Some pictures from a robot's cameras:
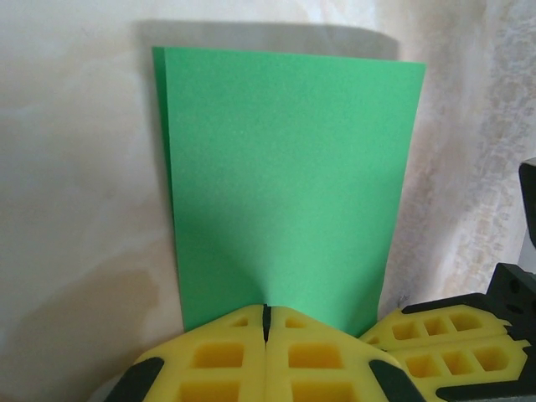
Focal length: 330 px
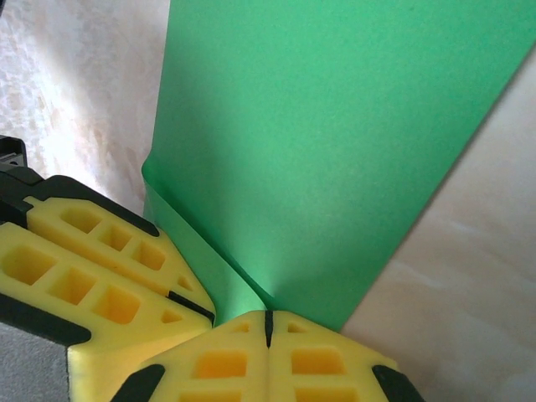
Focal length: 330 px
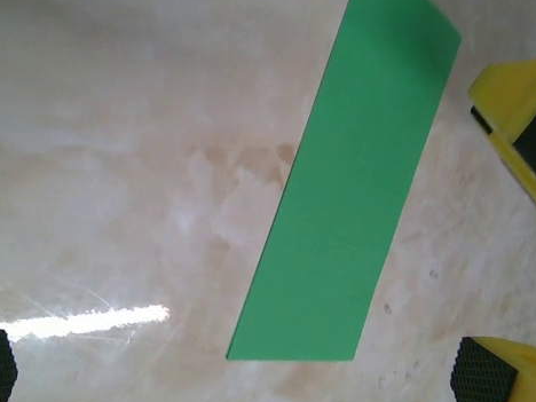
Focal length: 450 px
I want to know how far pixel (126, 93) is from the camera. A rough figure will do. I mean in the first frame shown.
5 cm

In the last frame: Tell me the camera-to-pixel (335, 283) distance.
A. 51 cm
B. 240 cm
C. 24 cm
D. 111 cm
C.

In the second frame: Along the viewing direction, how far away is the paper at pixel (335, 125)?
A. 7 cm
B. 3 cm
A.

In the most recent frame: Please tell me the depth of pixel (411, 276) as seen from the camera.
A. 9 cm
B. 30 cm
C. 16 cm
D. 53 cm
B.

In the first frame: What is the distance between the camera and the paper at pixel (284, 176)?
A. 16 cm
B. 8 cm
B.

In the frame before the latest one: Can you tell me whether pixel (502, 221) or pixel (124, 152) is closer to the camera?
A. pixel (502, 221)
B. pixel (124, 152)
A.

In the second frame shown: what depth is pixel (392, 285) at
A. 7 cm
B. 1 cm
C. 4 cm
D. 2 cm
A.

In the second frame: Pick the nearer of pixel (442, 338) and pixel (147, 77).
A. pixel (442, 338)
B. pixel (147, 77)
A.

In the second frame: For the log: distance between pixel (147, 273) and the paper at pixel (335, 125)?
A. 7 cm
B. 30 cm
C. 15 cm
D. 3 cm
A.

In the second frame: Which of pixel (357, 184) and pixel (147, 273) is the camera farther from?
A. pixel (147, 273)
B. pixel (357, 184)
A.

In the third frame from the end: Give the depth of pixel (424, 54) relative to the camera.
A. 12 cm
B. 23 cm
A.

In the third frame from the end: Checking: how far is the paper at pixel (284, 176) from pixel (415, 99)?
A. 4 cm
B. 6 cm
B.

